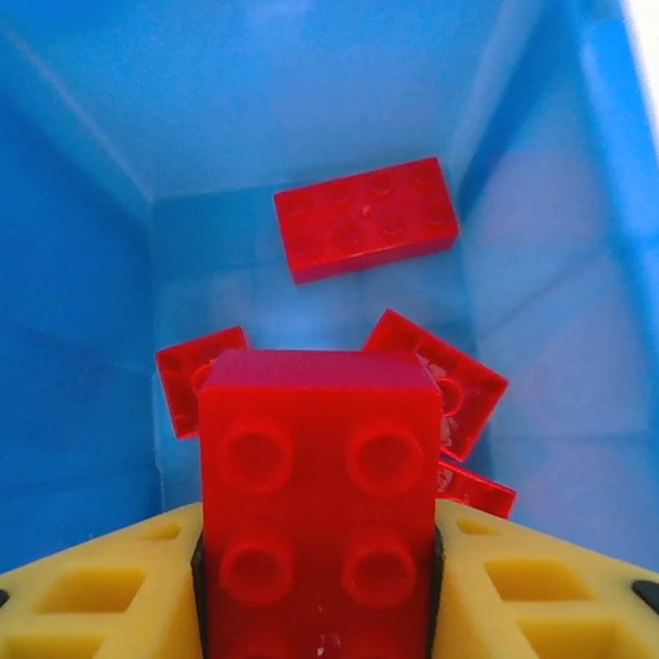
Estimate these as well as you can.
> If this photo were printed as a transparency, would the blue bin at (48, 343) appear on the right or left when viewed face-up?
Left.
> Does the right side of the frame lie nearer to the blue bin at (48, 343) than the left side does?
No.
